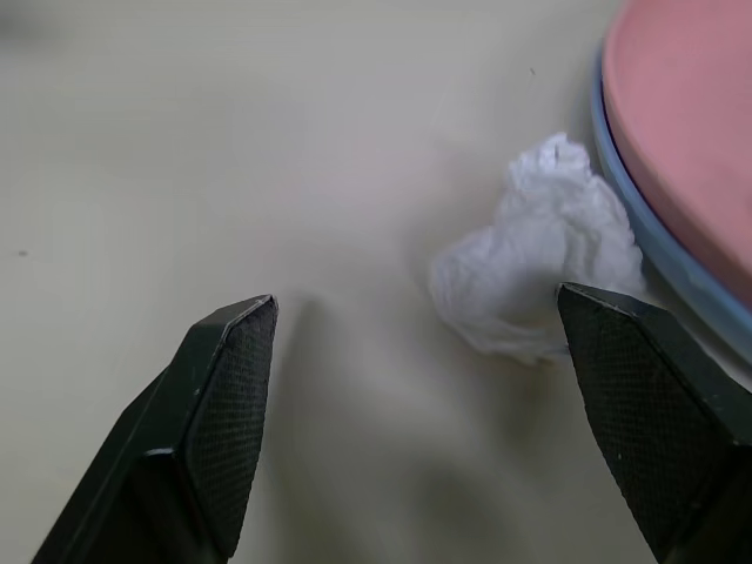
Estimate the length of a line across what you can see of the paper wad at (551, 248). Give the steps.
Physical span ~ 4.9 cm
Edge pixels: (443, 321), (620, 203)
Span in the image = sqrt((620 - 443)**2 + (321 - 203)**2) = 213 px
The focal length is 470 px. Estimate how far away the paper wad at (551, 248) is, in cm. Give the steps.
Distance from the camera = focal length * physical span / span in the image = 470 * 4.9 / 213 = 10.8 cm
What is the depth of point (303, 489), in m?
0.100
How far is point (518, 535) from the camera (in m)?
0.092
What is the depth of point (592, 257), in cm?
10.3
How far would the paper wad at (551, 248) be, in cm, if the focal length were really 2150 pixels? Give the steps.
Distance from the camera = focal length * physical span / span in the image = 2150 * 4.9 / 213 = 49.5 cm
